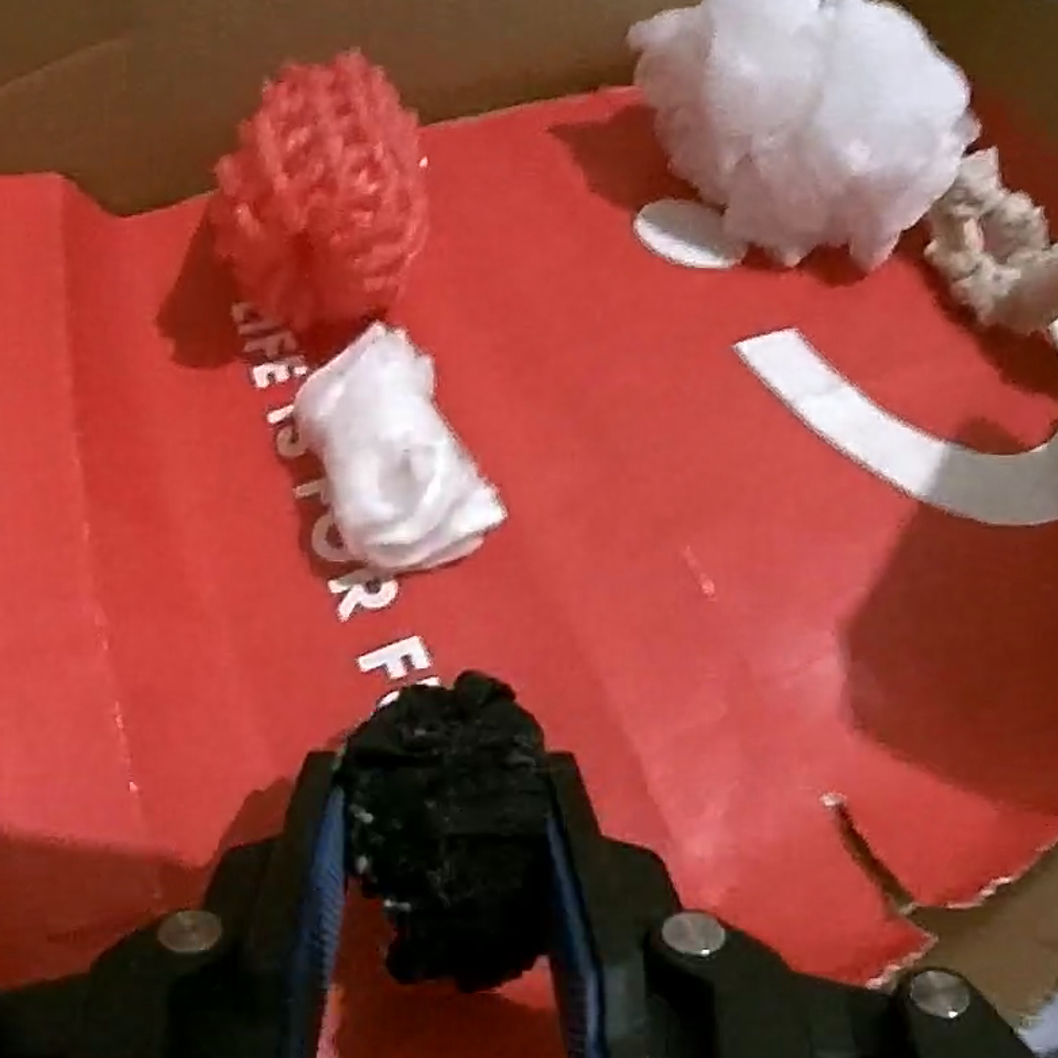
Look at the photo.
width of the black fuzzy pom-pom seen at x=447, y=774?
2.6 cm
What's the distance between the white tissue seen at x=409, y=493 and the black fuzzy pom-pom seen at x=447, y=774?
6.0 cm
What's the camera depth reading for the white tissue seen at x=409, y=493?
15.1 cm
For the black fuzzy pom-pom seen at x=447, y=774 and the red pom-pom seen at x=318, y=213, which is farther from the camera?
The red pom-pom
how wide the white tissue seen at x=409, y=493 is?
2.6 cm
